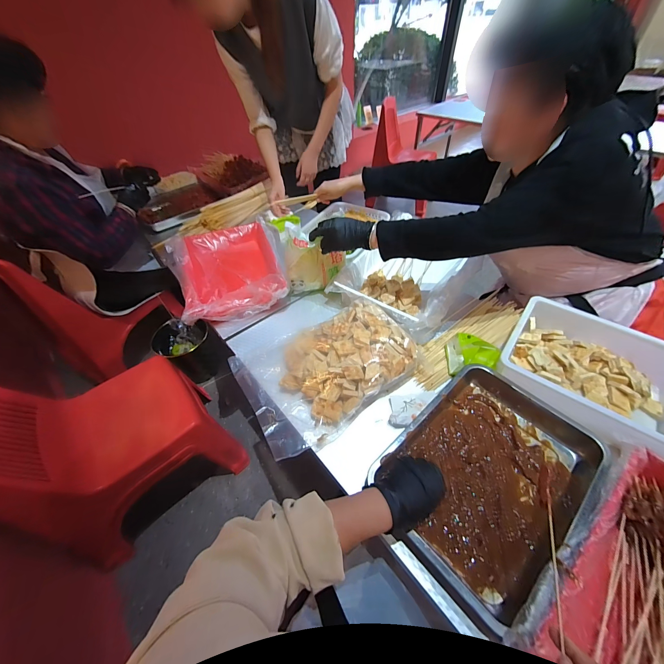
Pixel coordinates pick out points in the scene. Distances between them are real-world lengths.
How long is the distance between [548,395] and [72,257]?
1331 millimetres

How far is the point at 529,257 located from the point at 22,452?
4.173 ft

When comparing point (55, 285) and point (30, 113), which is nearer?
point (30, 113)

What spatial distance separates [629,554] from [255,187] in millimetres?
1432

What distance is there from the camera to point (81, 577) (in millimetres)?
742

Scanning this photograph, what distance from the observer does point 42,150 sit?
0.863m

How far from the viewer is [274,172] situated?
1.051m

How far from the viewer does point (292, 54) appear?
2.959ft

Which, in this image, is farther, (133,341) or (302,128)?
(133,341)

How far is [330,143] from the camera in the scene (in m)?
1.235

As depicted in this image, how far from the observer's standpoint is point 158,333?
1209mm

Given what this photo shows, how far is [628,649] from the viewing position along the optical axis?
0.347m

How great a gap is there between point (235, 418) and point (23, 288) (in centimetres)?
80.3

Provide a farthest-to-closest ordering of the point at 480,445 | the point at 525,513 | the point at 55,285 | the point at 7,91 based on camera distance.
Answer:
the point at 55,285 → the point at 7,91 → the point at 480,445 → the point at 525,513

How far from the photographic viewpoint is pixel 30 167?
803 millimetres

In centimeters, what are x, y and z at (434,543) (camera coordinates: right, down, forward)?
(15.7, 32.4, 43.9)

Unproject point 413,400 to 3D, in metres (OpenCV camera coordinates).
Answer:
(0.169, 0.142, 0.594)

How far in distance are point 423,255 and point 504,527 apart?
508mm

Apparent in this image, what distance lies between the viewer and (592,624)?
358mm

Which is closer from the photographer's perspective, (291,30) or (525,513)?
(525,513)

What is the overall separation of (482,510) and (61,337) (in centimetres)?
139.7

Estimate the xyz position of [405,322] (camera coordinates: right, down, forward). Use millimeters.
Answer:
(169, -22, 663)

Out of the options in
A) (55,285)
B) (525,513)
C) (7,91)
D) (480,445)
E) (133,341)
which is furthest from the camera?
(133,341)
